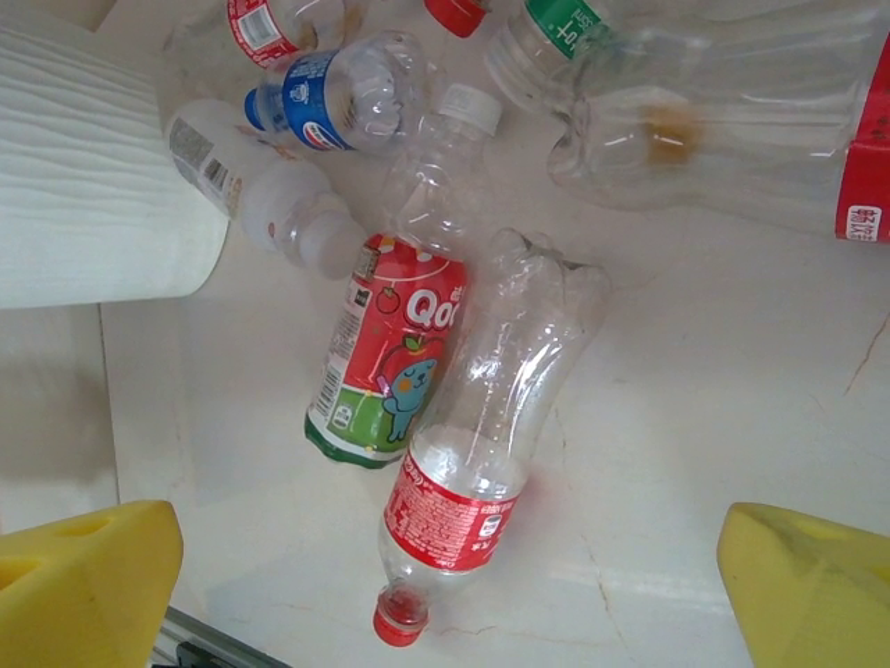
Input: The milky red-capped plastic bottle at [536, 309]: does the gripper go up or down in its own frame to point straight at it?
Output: down
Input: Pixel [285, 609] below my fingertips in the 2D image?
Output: yes
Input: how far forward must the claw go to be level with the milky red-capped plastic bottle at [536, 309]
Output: 141 mm
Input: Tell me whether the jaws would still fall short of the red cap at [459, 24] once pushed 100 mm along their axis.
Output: yes
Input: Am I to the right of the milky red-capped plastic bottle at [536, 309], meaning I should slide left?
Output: no
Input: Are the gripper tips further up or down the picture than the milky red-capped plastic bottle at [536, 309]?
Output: down
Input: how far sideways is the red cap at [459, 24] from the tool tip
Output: right: 5 mm
